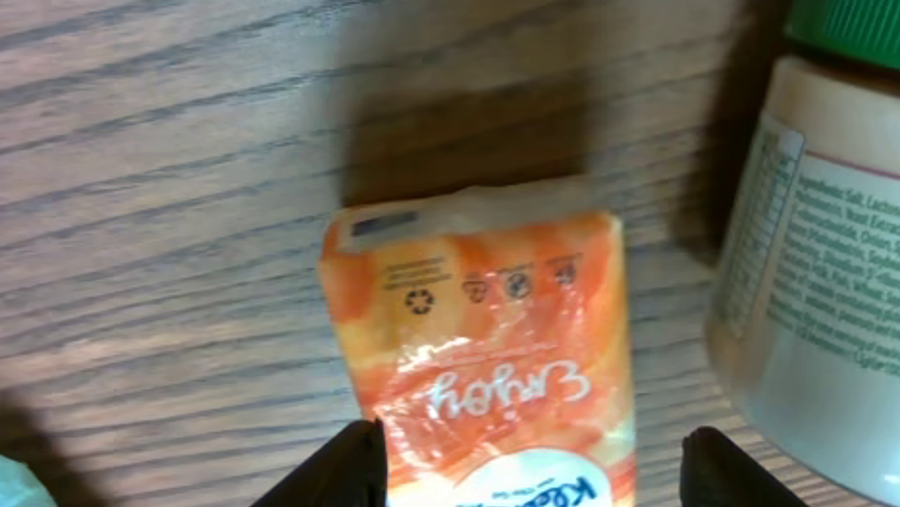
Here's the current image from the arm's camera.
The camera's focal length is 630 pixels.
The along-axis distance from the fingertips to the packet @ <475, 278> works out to 1.2 centimeters.
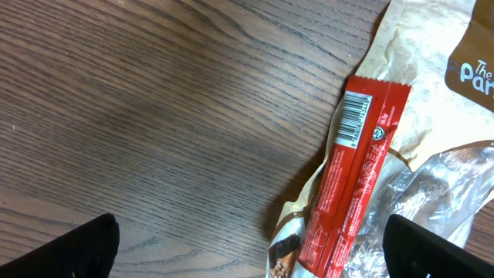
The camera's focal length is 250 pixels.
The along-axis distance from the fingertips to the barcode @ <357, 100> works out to 7.4 centimeters.
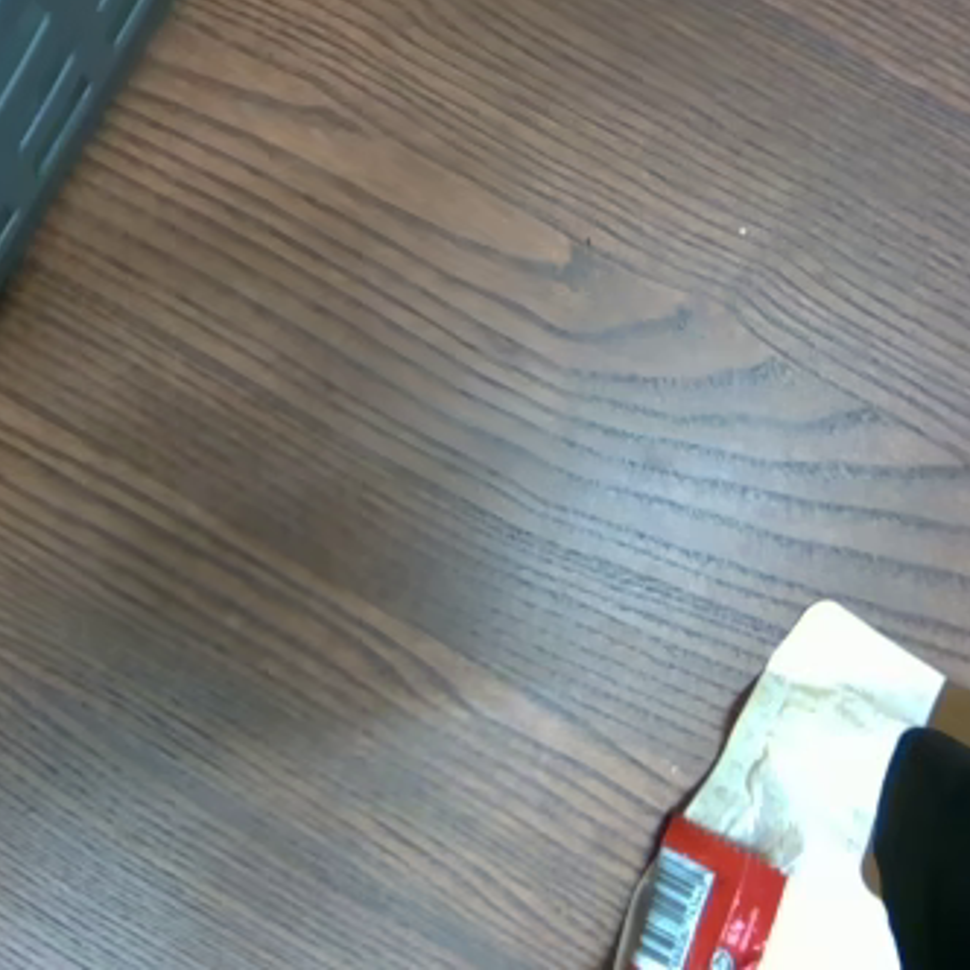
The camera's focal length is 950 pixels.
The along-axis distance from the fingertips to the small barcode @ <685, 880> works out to 11.4 centimeters.
